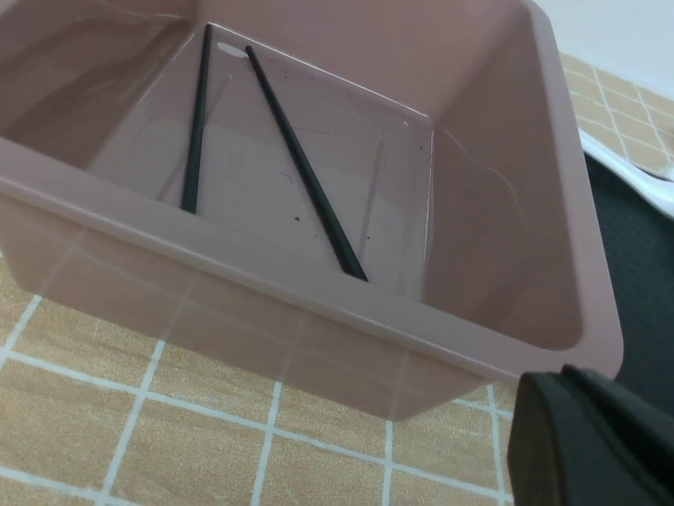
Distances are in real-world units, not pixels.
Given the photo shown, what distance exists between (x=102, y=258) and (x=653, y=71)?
1.961 ft

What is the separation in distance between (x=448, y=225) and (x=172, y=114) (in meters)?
0.155

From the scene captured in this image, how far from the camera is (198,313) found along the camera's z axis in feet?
0.674

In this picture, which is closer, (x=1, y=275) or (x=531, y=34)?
(x=1, y=275)

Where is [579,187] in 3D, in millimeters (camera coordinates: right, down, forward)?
(94, -25, 250)

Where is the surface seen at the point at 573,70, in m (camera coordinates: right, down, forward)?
(0.212, -0.163, 0.580)

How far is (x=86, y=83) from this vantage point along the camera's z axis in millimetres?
276

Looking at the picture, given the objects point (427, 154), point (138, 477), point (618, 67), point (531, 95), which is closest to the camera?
point (138, 477)

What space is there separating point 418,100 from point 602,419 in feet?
1.134

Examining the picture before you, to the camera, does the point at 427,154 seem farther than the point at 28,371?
Yes

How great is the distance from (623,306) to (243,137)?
23.0 centimetres

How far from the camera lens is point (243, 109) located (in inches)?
14.12

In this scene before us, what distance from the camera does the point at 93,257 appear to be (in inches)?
7.43

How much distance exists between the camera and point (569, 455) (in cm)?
8.9

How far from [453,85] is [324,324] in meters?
0.265

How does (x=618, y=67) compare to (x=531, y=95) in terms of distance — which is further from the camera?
(x=618, y=67)

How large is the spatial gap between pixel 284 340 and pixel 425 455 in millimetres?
82

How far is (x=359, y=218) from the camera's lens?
335 millimetres

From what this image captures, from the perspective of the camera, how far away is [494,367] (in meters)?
0.168

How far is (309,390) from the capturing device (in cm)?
24.3

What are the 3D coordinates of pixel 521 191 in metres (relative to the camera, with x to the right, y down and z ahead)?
(0.079, -0.026, 0.275)

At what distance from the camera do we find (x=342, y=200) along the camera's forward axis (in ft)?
1.114

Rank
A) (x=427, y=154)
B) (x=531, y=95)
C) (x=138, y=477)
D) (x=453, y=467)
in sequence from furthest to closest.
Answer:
1. (x=427, y=154)
2. (x=531, y=95)
3. (x=453, y=467)
4. (x=138, y=477)
